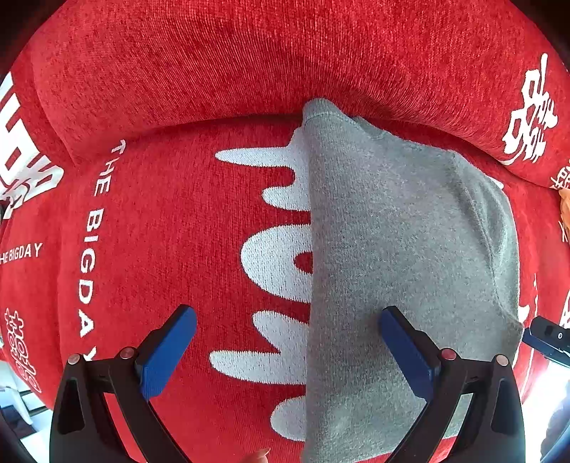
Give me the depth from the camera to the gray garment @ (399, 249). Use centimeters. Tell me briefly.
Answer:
Somewhere near 12.8 centimetres.
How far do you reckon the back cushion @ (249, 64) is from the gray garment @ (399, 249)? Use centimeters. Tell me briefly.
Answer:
It comes to 17.8 centimetres.
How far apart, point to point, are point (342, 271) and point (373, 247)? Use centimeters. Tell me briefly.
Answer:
2.5 centimetres or so.
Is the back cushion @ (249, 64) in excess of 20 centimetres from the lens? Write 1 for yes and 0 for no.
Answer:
0
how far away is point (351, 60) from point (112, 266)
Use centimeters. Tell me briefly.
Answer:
Approximately 30.0 centimetres.
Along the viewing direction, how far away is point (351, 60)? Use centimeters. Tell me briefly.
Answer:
Somewhere near 11.8 centimetres.
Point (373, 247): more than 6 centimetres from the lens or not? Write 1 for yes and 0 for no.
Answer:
1
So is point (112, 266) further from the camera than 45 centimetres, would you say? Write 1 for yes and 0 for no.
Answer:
0
